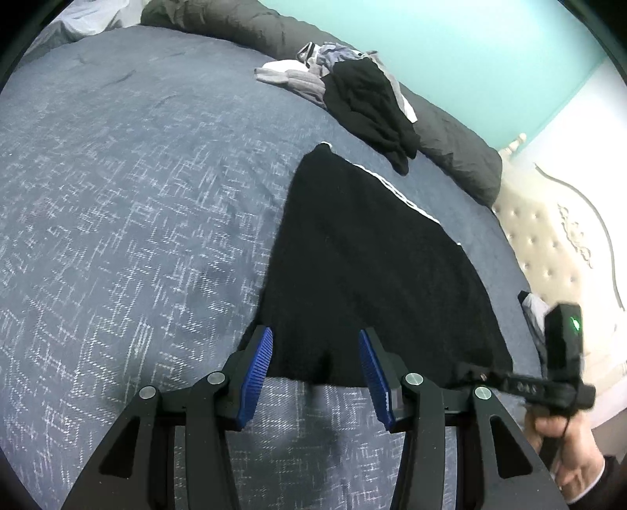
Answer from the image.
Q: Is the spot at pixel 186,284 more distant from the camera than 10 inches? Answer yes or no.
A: No
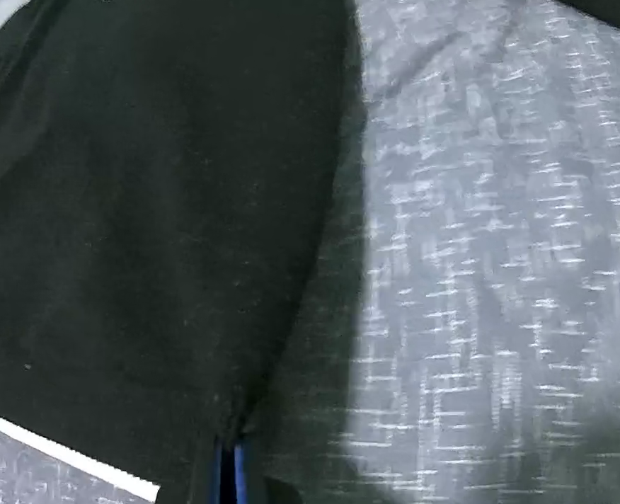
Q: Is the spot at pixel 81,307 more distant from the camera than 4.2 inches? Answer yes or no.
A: Yes
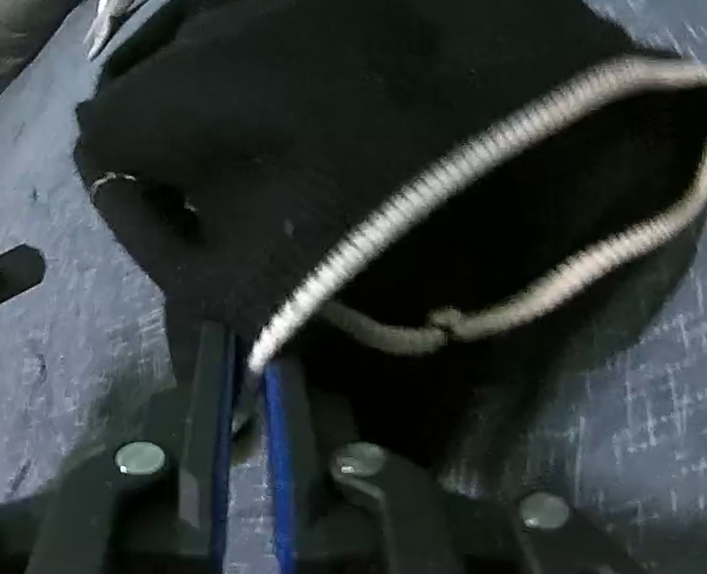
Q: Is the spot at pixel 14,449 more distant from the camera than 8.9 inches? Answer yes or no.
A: Yes
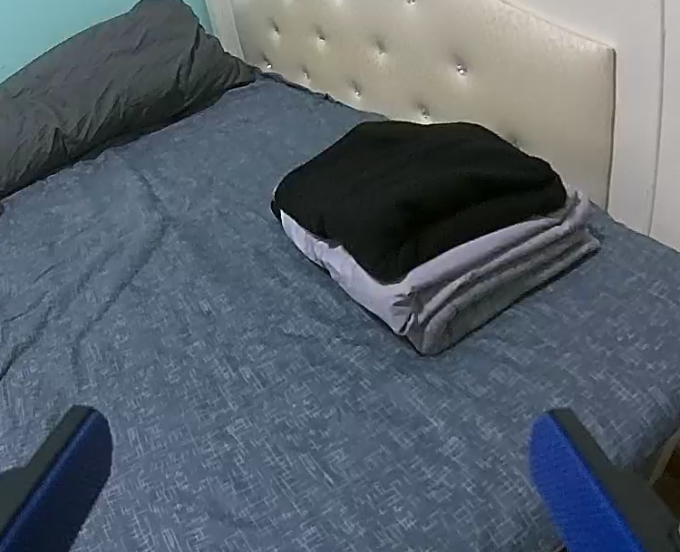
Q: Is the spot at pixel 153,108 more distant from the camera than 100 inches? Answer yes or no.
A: No
